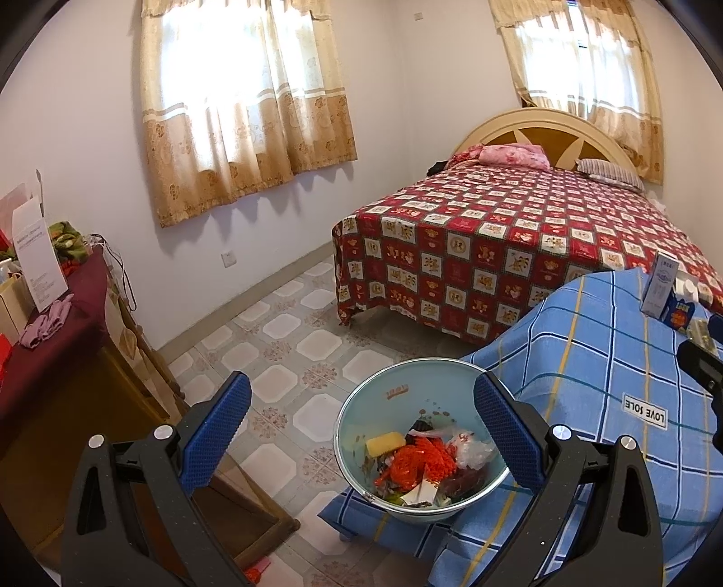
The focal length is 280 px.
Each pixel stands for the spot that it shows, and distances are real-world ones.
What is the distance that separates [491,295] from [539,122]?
7.007 ft

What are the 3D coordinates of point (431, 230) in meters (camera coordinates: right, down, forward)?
(0.227, -0.220, 0.875)

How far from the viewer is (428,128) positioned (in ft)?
8.030

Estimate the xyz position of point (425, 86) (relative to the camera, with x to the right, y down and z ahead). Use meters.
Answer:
(0.647, -2.159, 2.211)

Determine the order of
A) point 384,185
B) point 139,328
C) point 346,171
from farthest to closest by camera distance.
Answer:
point 384,185 > point 346,171 > point 139,328

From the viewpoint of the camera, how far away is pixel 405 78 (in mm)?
2262

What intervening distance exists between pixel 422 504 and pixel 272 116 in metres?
1.829

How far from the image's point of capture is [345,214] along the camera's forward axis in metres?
2.279

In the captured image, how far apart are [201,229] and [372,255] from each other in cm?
99.8

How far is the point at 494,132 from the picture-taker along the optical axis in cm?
206.6

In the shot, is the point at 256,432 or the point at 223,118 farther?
the point at 223,118

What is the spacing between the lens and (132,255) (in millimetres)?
1048

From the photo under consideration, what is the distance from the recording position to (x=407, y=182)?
2901 millimetres

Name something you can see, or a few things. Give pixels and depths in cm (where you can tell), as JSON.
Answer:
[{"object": "pale green bin", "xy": [356, 420], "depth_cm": 35.8}, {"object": "blue checked cloth", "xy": [609, 375]}, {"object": "maroon cloth", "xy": [81, 325]}]

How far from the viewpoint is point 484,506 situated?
23.8 centimetres

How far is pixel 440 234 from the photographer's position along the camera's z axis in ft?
2.818

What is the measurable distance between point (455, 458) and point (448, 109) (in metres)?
2.914

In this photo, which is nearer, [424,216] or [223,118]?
[424,216]
